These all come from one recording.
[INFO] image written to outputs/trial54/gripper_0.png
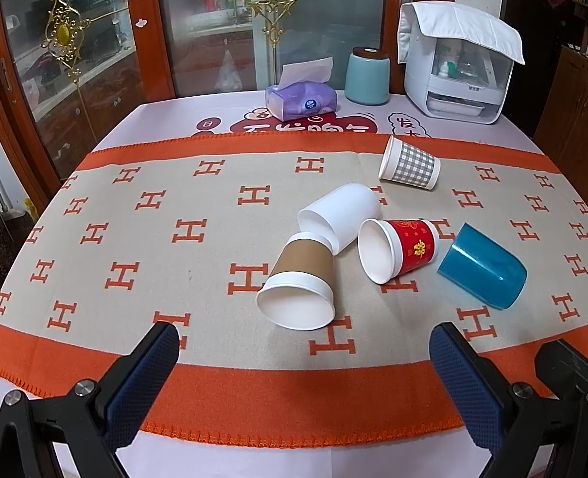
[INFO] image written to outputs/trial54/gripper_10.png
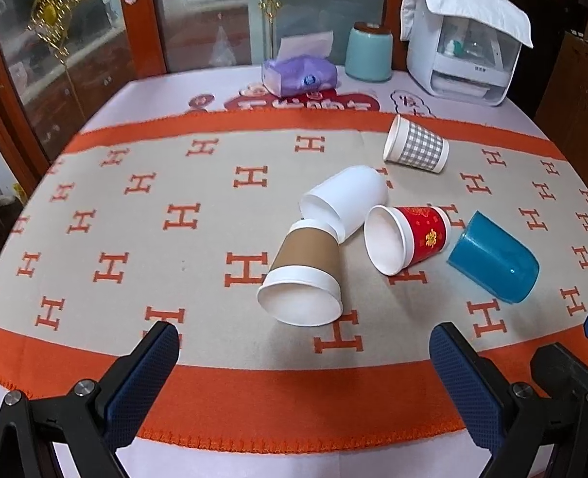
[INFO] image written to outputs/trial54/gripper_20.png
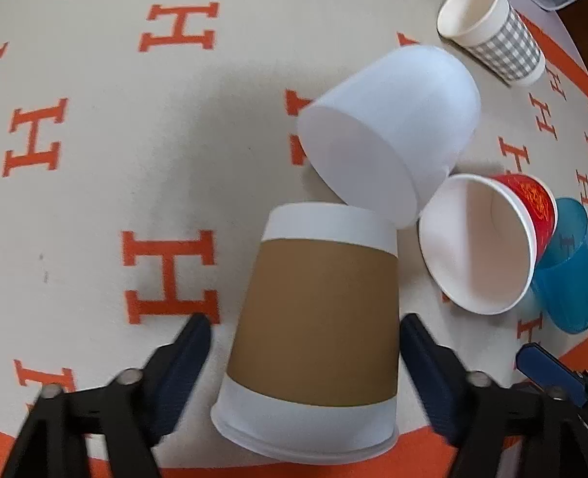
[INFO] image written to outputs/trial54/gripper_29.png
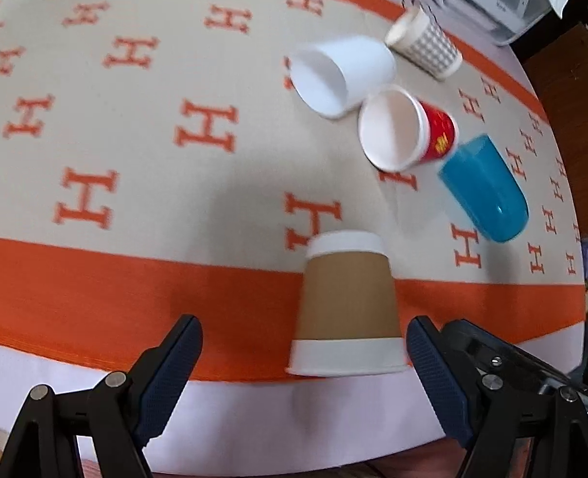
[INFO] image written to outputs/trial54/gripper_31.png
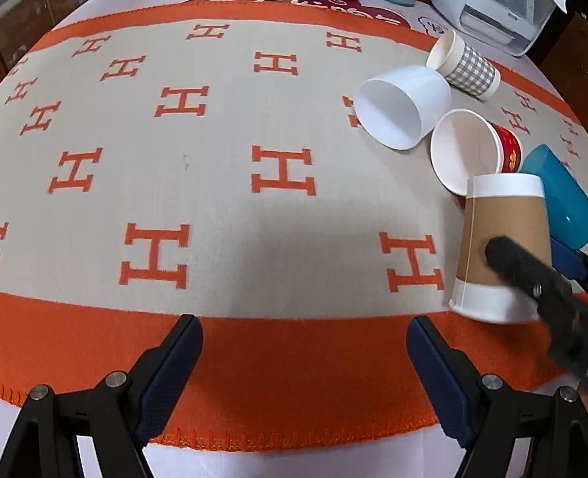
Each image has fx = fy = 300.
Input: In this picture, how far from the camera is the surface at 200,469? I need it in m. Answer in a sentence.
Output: From the lens, the surface at 200,469 is about 0.124 m away.
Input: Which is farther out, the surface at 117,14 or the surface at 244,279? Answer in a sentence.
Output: Of the surface at 117,14 and the surface at 244,279, the camera is farther from the surface at 117,14.
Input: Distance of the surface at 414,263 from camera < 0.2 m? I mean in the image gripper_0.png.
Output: No.
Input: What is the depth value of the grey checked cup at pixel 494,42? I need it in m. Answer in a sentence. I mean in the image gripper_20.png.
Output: By my estimate, the grey checked cup at pixel 494,42 is 0.148 m from the camera.
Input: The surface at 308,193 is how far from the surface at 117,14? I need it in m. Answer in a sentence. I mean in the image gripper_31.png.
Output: The distance from the surface at 117,14 to the surface at 308,193 is 0.458 m.
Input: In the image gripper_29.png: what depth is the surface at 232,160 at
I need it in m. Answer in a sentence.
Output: Seen from the camera, the surface at 232,160 lies at a depth of 0.215 m.
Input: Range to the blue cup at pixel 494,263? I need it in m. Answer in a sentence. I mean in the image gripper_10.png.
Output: The camera is separated from the blue cup at pixel 494,263 by 0.264 m.
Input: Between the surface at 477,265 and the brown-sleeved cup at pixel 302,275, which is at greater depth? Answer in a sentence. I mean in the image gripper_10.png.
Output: In terms of distance to the camera, between the surface at 477,265 and the brown-sleeved cup at pixel 302,275 the larger belongs to the surface at 477,265.
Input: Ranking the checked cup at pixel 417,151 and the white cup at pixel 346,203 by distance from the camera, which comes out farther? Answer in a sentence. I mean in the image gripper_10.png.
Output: Out of the checked cup at pixel 417,151 and the white cup at pixel 346,203, the one further from the camera is the checked cup.
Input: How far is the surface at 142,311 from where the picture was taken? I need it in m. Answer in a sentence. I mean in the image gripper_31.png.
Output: The z-distance from the camera to the surface at 142,311 is 0.158 m.
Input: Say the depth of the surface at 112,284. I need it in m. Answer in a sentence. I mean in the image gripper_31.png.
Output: In camera coordinates, the surface at 112,284 has a depth of 0.161 m.
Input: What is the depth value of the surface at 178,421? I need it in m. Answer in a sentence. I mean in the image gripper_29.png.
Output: The range from the camera to the surface at 178,421 is 0.161 m.
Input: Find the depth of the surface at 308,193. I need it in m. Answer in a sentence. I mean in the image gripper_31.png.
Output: By my estimate, the surface at 308,193 is 0.209 m from the camera.
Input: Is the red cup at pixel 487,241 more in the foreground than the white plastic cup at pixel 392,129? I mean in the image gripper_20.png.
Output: No.
